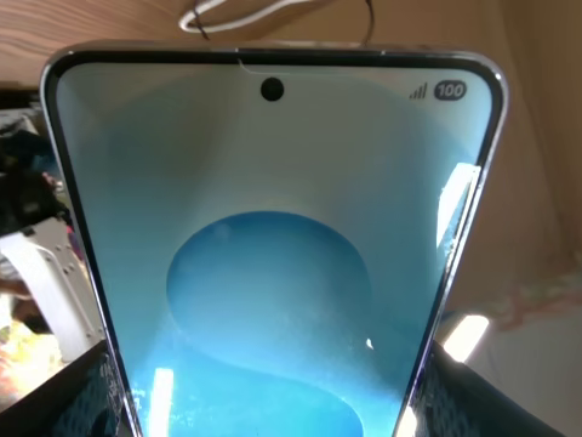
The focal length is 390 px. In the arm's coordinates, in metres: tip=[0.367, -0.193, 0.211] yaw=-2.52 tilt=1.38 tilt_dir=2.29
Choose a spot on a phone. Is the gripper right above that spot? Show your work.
Phone: at (274, 168)
Spot straight below the gripper: (267, 358)
Gap right in the image ≈ 0.022 m
Gap up in the image ≈ 0.015 m
Image right, in the arm's axes = (cos(yaw), sin(yaw)) = (cos(-2.52), sin(-2.52)) = (-0.813, -0.582)
Image up, in the arm's axes = (-sin(yaw), cos(yaw)) = (0.582, -0.813)
Move = gap right × image right + gap up × image up = 0.022 × (-0.813, -0.582) + 0.015 × (0.582, -0.813) = (-0.009, -0.025) m
New position = tip + move = (0.367, -0.193) + (-0.009, -0.025) = (0.358, -0.218) m
Distance to move = √((-0.009)² + (-0.025)²) = 0.027 m
Lined up (within 0.02 m)? 0.027 ≥ 0.02, so no
